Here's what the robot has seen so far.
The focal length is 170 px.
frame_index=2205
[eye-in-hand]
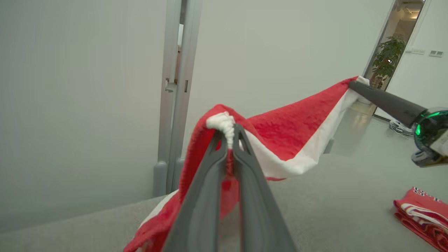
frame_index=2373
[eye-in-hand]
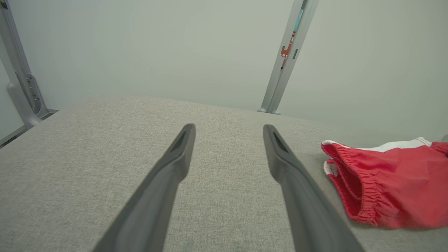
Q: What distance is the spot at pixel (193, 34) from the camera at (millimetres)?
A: 599 millimeters.
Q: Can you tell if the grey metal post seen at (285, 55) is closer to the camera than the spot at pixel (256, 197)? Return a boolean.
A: False
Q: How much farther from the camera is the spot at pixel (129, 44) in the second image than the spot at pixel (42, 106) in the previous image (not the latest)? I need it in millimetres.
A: 271 millimeters.
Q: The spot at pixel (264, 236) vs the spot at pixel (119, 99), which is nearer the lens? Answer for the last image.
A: The spot at pixel (264, 236).
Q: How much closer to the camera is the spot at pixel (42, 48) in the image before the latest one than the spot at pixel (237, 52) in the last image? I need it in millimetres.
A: 322 millimeters.
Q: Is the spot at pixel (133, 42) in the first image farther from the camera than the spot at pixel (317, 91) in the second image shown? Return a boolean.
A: False
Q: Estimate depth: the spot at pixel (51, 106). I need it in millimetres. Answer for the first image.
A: 352 millimeters.
